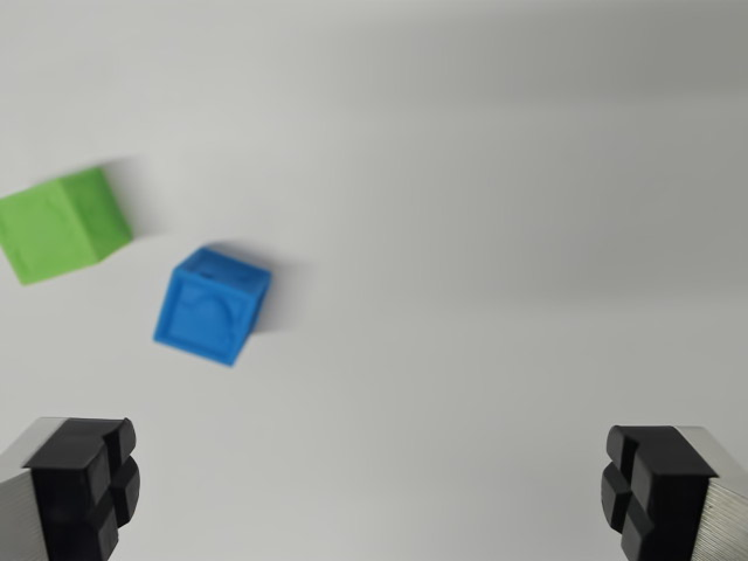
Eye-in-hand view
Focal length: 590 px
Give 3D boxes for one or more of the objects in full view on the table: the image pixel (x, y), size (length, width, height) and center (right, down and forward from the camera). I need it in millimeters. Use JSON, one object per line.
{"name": "blue cube", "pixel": [213, 303], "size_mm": [57, 57, 51], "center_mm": [-106, 15, 408]}

